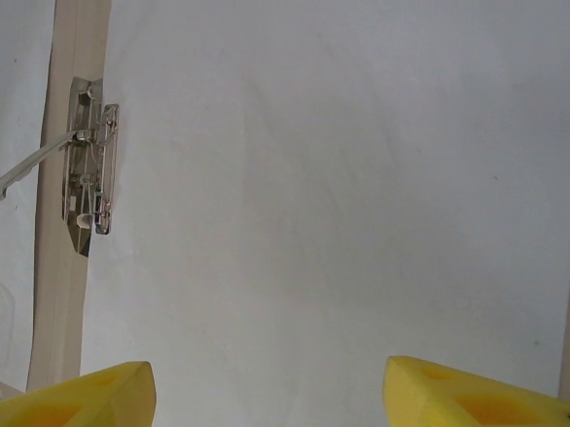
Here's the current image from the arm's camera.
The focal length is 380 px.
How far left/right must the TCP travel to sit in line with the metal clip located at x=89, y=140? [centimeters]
left: 10.2 centimeters
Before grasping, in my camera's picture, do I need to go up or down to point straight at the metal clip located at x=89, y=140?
up
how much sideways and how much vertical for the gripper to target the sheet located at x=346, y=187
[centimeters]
right: 3.1 centimeters, up: 2.5 centimeters
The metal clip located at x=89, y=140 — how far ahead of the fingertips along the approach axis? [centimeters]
~15.2 centimeters
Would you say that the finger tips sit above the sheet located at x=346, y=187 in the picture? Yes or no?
no
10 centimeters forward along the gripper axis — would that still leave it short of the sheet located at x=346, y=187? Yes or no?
no
